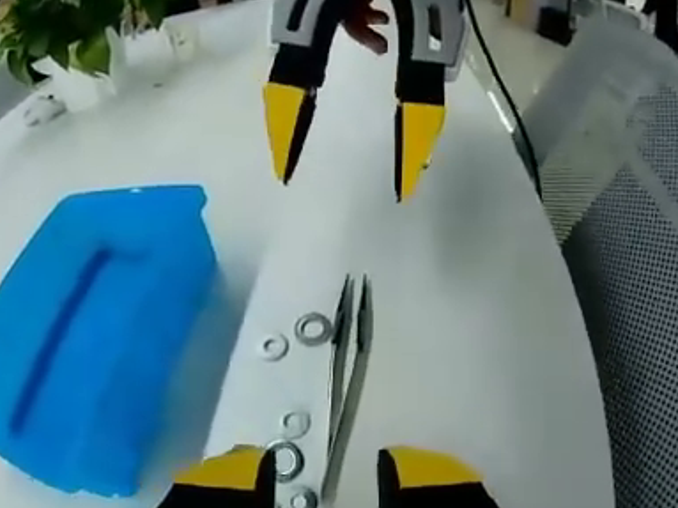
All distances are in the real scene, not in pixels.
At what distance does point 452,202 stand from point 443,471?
203 millimetres

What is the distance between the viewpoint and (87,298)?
20.8 centimetres

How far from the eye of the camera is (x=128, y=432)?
0.128m

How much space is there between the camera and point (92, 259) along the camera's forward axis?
228 millimetres

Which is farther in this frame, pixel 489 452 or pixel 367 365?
pixel 367 365

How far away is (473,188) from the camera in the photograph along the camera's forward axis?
10.55 inches

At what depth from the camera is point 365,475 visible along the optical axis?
0.137m

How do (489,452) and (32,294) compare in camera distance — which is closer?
(489,452)

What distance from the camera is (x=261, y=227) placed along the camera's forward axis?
24.8cm

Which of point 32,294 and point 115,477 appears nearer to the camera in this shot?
point 115,477

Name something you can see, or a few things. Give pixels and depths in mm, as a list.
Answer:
- tweezers (346, 369): 173 mm
- washers (312, 328): 190 mm

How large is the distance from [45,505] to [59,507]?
0.037 ft

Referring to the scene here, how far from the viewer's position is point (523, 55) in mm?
2981

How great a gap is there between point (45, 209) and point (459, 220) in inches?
15.29

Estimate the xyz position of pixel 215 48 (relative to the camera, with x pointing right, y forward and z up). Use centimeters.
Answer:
(-24.4, 64.8, 42.1)

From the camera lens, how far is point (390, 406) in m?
0.159

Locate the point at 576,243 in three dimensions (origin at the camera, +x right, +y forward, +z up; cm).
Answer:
(20.9, 28.3, 1.3)

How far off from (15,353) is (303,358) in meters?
0.179
